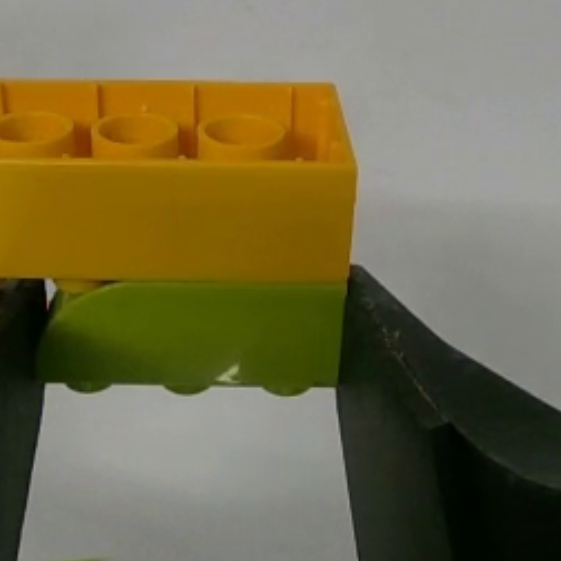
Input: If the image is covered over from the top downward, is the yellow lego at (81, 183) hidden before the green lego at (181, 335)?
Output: yes
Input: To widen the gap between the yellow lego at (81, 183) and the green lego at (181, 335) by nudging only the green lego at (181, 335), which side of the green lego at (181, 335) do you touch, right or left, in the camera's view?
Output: left
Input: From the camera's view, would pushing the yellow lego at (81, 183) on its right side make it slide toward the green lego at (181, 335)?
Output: no
